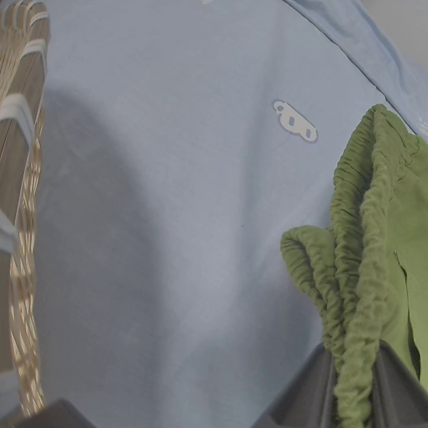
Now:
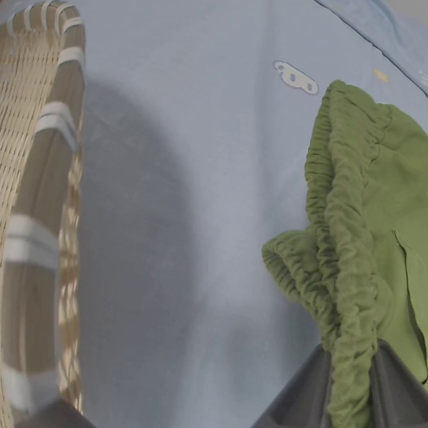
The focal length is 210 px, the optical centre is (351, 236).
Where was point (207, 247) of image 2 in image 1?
[177, 324]
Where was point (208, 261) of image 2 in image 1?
[177, 339]
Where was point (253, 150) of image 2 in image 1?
[237, 208]
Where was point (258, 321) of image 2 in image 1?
[230, 404]
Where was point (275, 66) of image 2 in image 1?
[275, 106]
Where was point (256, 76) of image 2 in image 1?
[251, 116]
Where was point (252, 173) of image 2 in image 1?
[233, 237]
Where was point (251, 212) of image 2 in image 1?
[229, 284]
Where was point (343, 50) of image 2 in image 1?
[347, 92]
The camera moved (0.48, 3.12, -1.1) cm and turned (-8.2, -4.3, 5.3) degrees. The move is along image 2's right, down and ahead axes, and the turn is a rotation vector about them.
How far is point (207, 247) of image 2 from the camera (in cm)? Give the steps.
In image 1: (177, 324)
Lens distortion: too large to triangulate
Estimated depth ≈ 10.1 cm
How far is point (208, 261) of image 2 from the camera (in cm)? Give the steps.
In image 1: (177, 339)
Lens distortion: too large to triangulate
Estimated depth ≈ 10.0 cm
